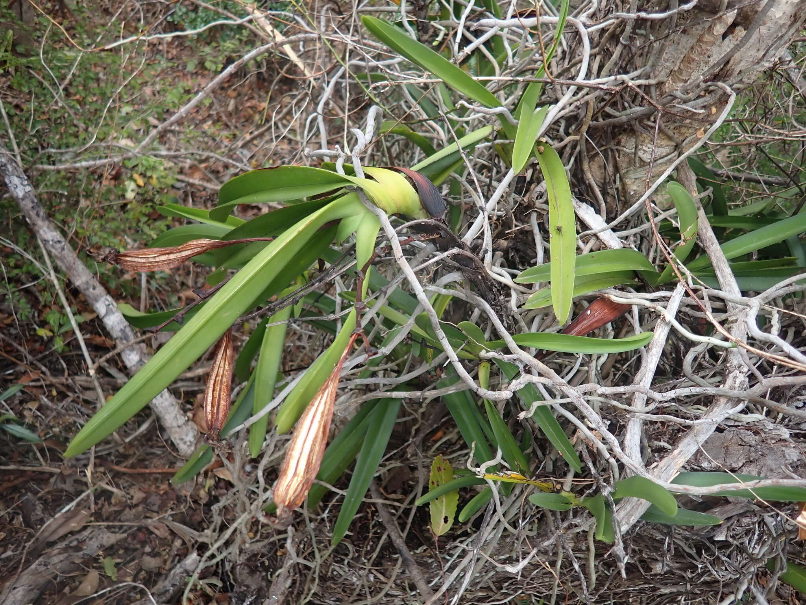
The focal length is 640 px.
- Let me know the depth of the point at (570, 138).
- Depth: 40.2 centimeters.
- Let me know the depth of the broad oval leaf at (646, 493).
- Depth: 31.3 centimeters.
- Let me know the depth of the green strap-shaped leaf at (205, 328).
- Depth: 27.4 centimeters.
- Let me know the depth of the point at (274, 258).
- Depth: 28.3 centimeters.
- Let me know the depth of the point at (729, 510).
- Depth: 36.9 centimeters.
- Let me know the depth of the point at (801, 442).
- Depth: 36.4 centimeters.
